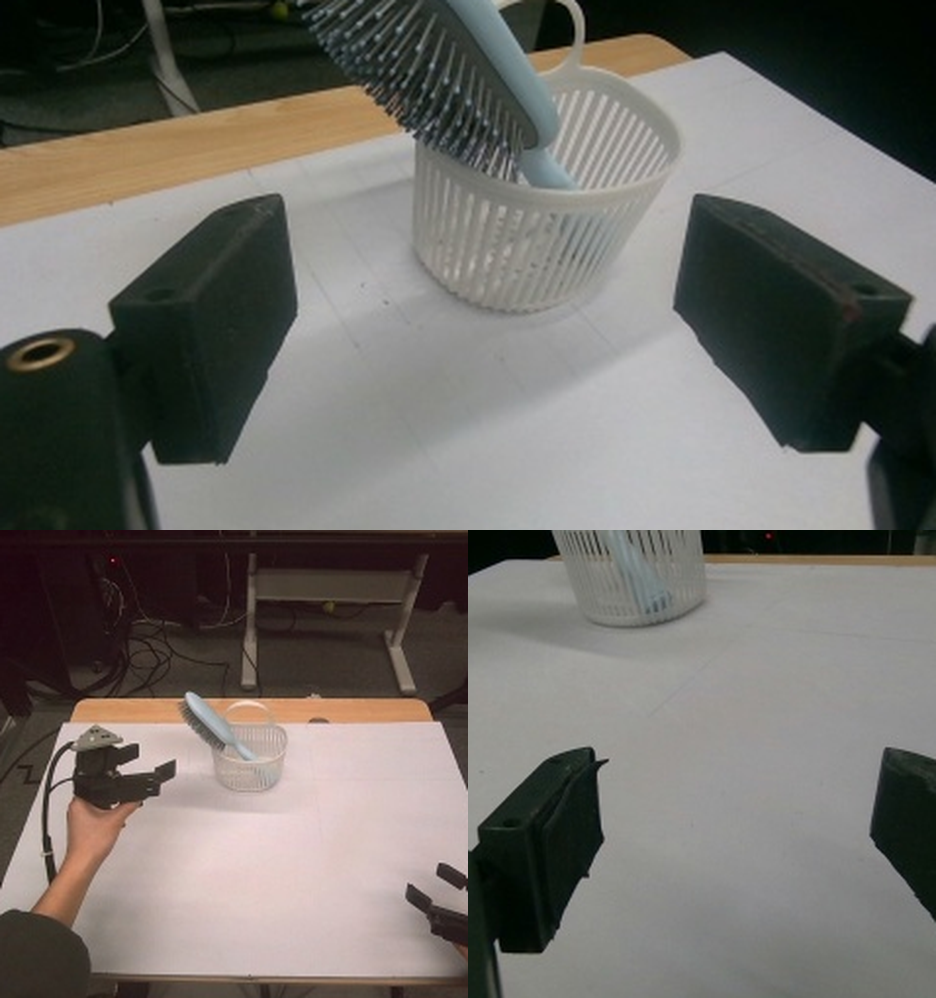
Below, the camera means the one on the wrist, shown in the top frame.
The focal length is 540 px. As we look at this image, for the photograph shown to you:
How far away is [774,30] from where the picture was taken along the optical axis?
2.331 feet

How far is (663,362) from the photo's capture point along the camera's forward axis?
0.973ft

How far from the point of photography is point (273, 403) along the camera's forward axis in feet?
0.784

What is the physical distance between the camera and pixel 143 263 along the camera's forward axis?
275 mm

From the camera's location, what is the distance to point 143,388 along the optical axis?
70 millimetres

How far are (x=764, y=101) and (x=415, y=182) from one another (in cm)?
43.7

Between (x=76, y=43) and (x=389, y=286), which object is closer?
(x=389, y=286)

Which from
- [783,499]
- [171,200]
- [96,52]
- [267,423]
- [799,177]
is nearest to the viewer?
[267,423]

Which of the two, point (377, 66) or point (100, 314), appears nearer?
point (377, 66)

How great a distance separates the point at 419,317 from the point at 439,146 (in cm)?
10.0

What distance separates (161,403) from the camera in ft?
0.240

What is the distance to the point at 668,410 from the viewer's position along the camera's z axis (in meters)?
0.275

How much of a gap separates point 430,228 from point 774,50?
67.8cm

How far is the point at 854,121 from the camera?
0.676 m

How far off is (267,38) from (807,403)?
1.981 meters

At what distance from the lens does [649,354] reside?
29.8 cm

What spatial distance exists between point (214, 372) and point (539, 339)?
9.03 inches

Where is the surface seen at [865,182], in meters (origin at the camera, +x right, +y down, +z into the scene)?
(0.345, -0.071, 0.464)

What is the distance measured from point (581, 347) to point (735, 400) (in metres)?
0.087

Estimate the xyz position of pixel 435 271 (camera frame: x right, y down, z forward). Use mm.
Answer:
(-18, 3, 293)

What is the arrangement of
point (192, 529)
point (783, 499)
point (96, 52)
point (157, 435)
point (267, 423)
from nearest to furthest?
point (157, 435) < point (192, 529) < point (267, 423) < point (783, 499) < point (96, 52)

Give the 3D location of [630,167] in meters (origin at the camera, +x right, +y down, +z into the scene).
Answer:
(0.095, -0.057, 0.315)

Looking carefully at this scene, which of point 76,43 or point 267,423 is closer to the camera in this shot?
point 267,423
